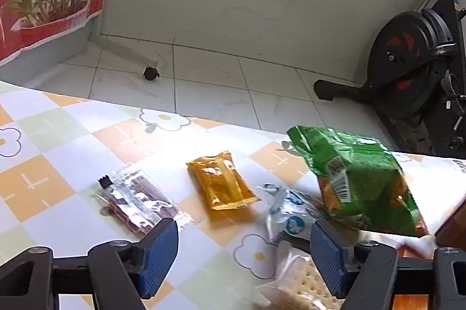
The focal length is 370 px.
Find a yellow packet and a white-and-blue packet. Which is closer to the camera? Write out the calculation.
Yellow packet: at (220, 181), depth ≈ 31.2 cm
White-and-blue packet: at (291, 215), depth ≈ 27.8 cm
Comparison: 27.8 < 31.2
Answer: white-and-blue packet
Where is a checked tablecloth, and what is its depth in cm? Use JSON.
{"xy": [18, 176], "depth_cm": 25.6}
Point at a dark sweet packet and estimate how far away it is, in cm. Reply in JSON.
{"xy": [139, 201], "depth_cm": 27.7}
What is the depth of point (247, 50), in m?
1.625
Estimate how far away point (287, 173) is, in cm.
36.9
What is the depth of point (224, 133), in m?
0.390
